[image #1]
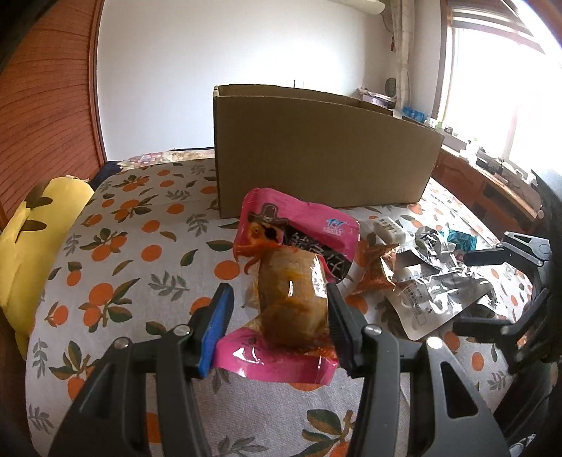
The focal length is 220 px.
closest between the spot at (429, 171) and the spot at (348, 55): the spot at (429, 171)
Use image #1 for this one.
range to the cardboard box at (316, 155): 196 mm
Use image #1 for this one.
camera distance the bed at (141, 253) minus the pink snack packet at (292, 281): 71 mm
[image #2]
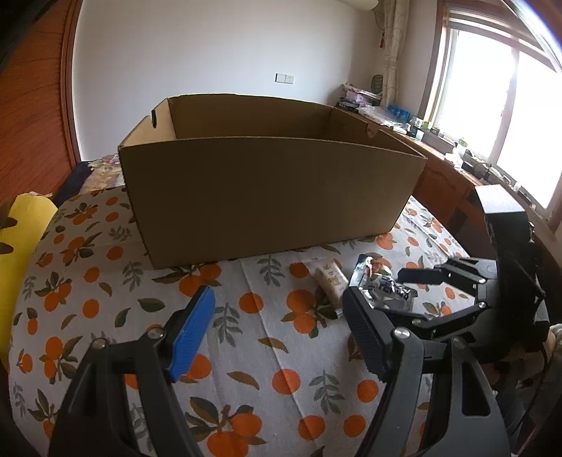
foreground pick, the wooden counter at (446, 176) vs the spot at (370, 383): the spot at (370, 383)
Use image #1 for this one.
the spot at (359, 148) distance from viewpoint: 202 mm
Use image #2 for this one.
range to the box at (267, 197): 166 mm
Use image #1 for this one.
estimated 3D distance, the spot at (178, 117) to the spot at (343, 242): 1978 mm
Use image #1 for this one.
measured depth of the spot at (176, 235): 194 mm
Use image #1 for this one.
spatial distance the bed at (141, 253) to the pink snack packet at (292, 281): 152 mm
